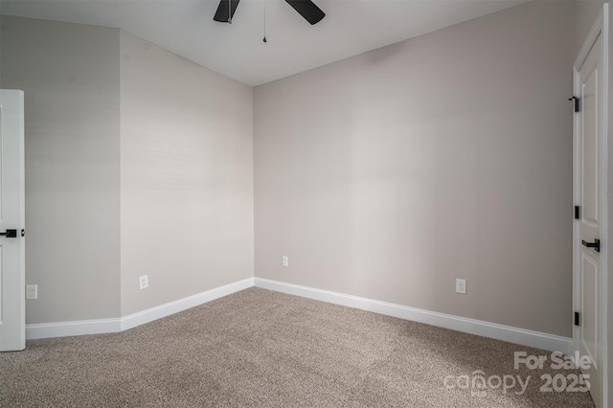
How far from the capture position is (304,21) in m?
2.51

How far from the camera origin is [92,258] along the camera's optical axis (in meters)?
2.58

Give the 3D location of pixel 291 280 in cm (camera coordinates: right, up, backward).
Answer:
(-19, -96, -365)

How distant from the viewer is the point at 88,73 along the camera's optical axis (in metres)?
2.58

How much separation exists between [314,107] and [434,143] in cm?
144

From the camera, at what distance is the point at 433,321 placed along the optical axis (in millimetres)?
2691

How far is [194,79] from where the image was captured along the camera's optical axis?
3279 mm

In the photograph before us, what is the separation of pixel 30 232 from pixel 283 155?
2538mm

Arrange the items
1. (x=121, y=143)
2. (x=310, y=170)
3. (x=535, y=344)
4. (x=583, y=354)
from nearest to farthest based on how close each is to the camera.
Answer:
1. (x=583, y=354)
2. (x=535, y=344)
3. (x=121, y=143)
4. (x=310, y=170)

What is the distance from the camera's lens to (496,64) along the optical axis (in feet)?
7.85

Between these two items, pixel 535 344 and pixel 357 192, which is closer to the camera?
pixel 535 344

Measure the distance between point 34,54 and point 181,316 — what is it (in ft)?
8.76

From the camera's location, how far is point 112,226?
8.59ft

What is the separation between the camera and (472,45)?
2.49 meters

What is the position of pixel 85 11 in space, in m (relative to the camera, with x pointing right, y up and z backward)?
(-1.80, 1.57, -2.37)

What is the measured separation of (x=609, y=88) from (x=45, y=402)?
3.48m

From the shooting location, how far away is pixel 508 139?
235cm

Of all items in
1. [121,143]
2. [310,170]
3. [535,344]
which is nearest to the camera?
[535,344]

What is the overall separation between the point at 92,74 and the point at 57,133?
603 mm

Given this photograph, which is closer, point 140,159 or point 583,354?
point 583,354

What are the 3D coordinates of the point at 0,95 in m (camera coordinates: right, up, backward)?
(-2.33, 0.83, -2.21)

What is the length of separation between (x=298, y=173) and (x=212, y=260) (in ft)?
4.84

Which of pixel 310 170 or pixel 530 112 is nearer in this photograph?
pixel 530 112
